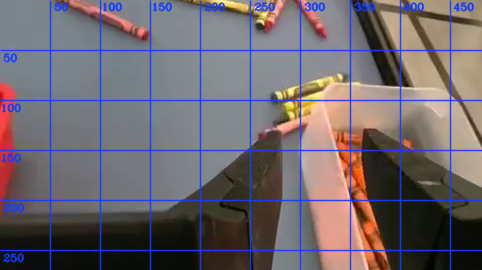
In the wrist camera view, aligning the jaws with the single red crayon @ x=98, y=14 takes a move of 170 millimetres left and 20 millimetres up.
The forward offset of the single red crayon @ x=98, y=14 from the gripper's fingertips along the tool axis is 180 millimetres.
